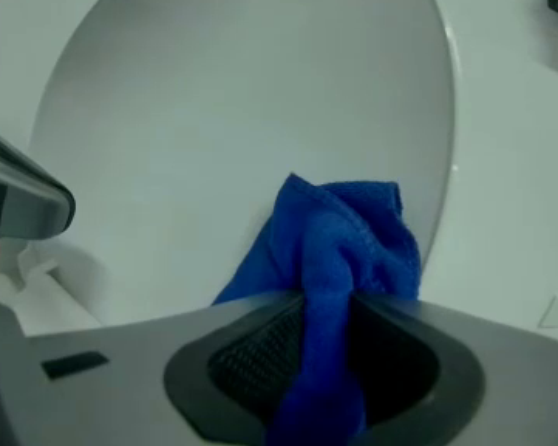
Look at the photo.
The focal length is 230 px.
Between the blue cloth at (331, 243) and point (158, 256), the greater distance from the camera belongs to point (158, 256).
Measured from the camera, point (535, 217) is 30cm away.
Out of point (172, 281) and point (486, 109), closest to the camera is point (172, 281).
The distance of the blue cloth at (331, 243) from point (486, 109) is about 43cm.
Point (244, 178) lies at roughly 18cm from the camera.
As the crow flies, point (297, 209) to point (244, 178) is 8cm.
The straight-line distance between point (172, 281) and point (158, 256) is 2cm.
